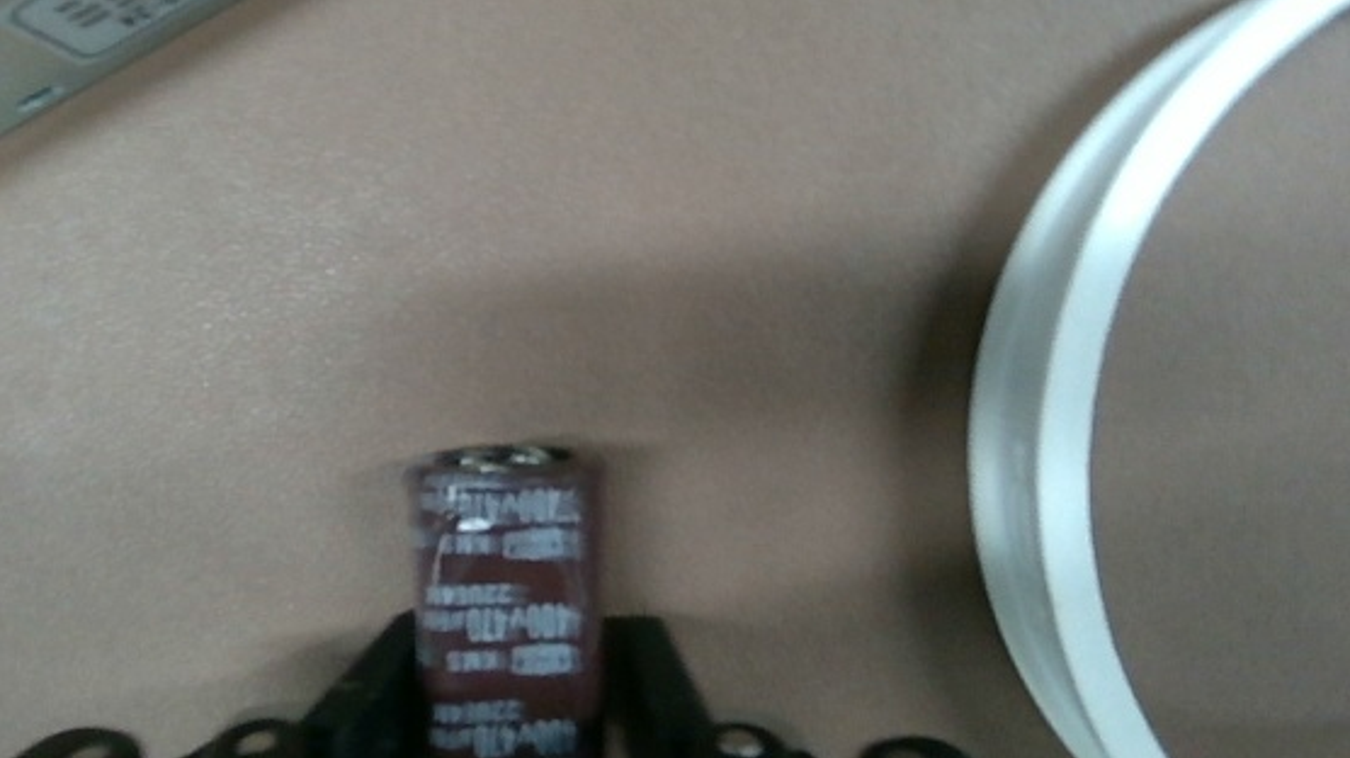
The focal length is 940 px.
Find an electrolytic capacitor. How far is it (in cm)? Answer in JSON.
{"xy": [511, 623], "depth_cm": 12.9}
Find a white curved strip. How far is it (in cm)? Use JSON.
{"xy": [1059, 287], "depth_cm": 13.3}
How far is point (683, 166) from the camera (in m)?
0.153
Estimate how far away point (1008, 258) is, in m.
0.153
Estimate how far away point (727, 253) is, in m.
0.154
